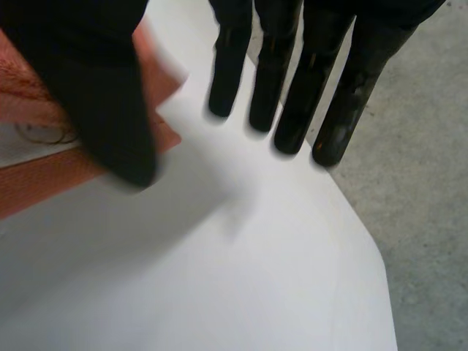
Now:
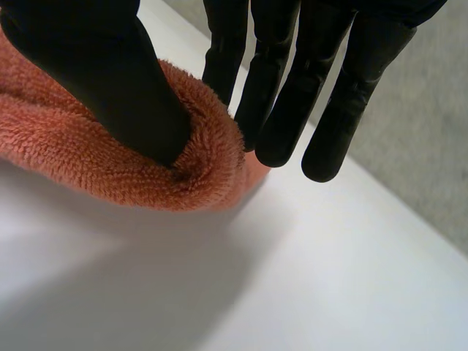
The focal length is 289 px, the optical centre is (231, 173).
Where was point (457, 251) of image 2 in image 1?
[334, 184]
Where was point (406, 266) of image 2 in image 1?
[252, 169]
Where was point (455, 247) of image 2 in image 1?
[333, 181]
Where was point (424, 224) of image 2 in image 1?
[310, 153]
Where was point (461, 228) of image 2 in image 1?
[344, 163]
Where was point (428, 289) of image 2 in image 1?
[269, 197]
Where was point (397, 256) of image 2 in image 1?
[245, 156]
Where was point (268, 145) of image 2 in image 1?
moved
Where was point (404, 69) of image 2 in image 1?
out of view
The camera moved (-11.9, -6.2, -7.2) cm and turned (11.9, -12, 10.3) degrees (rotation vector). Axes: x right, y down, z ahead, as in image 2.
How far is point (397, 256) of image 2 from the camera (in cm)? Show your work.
In image 1: (245, 156)
Lens distortion: small
With the camera's turn undone = (245, 156) rotated by (-11.9, 12, -10.3) degrees = (310, 209)
Disparity in x = 310 - 397 = -87 px
Pixels from centre = 310 - 231 = 79 px
Depth = (focal length * move right - pixels from centre * move ahead) / disparity = (289 * (-11.9) - 79 * (-7.2)) / (-87) = (-3439.1 - (-568.8)) / (-87) = -2870.3 / (-87) = 33.0 cm
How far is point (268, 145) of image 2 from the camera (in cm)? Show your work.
In image 1: it moved, so can't triangulate
Estimated depth: about 13.7 cm
